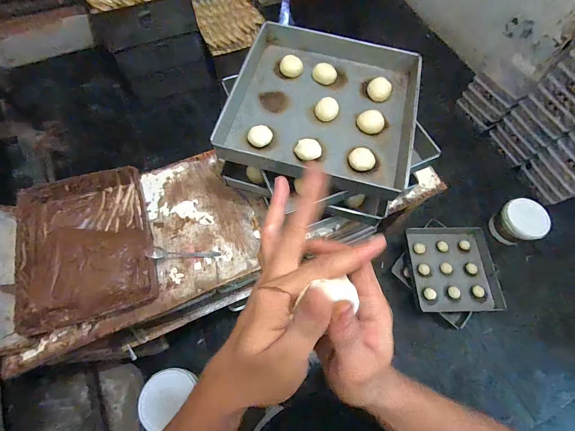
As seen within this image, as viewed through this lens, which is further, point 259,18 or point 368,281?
point 259,18

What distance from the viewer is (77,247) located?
29.22 inches

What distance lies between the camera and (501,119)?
1877mm

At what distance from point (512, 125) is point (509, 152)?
0.533 feet

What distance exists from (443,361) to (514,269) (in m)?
0.731

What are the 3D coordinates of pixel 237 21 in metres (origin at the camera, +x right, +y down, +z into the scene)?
(-0.374, -1.444, 2.216)

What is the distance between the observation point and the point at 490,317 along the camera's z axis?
57.94 inches

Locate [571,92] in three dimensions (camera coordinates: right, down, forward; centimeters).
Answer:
(143.1, -61.9, 150.4)

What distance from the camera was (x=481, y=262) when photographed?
1.572m

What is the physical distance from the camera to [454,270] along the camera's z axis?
1565 millimetres

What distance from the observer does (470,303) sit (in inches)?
58.71

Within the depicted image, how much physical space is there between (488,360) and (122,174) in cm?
173.4

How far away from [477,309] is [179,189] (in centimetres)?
150.5

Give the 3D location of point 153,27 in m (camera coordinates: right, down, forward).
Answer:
(-0.789, -1.110, 1.760)

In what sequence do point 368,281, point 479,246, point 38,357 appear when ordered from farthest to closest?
1. point 479,246
2. point 38,357
3. point 368,281

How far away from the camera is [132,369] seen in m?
1.296

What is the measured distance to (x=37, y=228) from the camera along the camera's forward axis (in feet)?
2.494

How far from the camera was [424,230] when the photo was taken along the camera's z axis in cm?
162.0

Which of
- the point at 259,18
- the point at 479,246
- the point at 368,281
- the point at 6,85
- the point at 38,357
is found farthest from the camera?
the point at 259,18

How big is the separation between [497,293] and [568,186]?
791 mm

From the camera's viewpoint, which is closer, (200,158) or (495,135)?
(200,158)

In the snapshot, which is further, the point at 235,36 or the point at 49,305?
the point at 235,36

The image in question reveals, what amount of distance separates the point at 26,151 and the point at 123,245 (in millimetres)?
1299
